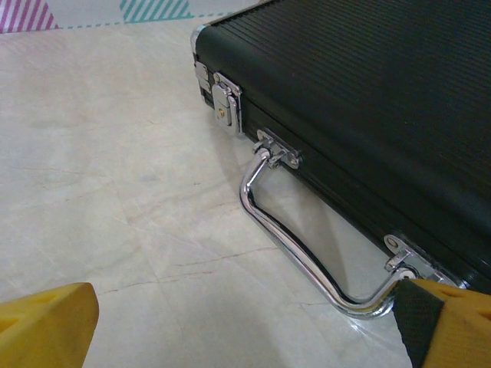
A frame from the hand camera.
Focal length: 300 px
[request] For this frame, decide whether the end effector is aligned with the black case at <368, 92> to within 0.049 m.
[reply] no
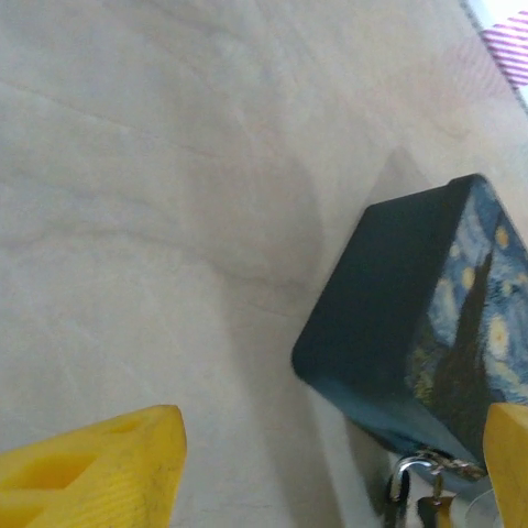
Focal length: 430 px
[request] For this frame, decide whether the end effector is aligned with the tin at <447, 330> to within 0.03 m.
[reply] no
